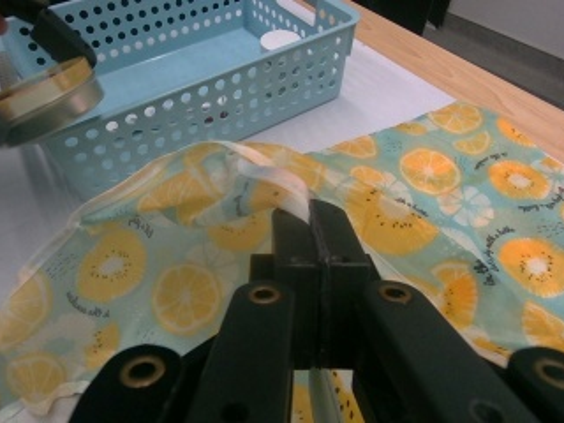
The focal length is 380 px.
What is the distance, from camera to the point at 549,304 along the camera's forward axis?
0.831 feet

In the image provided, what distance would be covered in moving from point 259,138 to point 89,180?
155mm

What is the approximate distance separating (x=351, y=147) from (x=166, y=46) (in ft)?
0.900

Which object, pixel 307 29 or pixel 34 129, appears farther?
pixel 307 29

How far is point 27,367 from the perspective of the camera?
212mm

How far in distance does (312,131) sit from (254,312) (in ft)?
1.054

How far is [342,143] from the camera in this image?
0.347m

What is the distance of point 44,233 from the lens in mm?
305

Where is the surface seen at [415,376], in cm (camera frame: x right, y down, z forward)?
(1.8, 2.3, 5.3)

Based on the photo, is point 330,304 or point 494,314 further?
point 494,314

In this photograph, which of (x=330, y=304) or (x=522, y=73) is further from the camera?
(x=522, y=73)

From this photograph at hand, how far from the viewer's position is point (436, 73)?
0.468m

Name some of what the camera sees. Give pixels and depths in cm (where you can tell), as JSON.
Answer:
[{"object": "tin", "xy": [43, 97], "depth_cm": 19.3}, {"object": "basket", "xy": [189, 80]}]

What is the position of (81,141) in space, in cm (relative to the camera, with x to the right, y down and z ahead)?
(-14.4, -5.0, 27.0)

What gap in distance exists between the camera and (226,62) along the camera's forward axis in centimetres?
45.0

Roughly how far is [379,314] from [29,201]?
35.3cm

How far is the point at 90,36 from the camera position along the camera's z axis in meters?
0.413

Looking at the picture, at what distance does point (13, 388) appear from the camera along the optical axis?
8.29 inches
